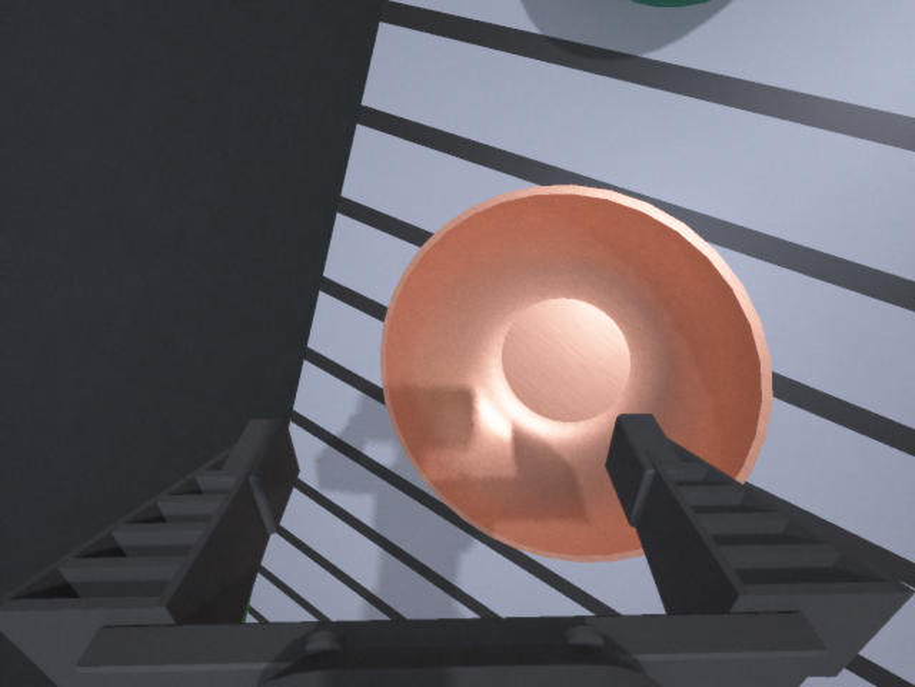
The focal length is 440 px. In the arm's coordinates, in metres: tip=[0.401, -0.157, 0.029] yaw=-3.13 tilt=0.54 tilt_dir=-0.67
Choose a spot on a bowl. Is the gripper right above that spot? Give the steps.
Bowl: pixel (564, 357)
Spot straight below the gripper: (555, 345)
Gap right in the image ~ 0.005 m
Gap up in the image ~ -0.005 m
Image right, in the arm's axes = (cos(yaw), sin(yaw)) = (cos(-3.13), sin(-3.13)) = (-1.000, -0.012)
Image up, in the arm's axes = (-sin(yaw), cos(yaw)) = (0.012, -1.000)
Move = gap right * image right + gap up * image up = 0.005 * (-1.000, -0.012) + (-0.005) * (0.012, -1.000) = (-0.005, 0.005) m
Goal = tip + move = (0.401, -0.157) + (-0.005, 0.005) = (0.396, -0.152) m
Length of the move = sqrt((-0.005)**2 + 0.005**2) = 0.007 m
Lined up (within 0.02 m)? 0.007 < 0.02, so yes
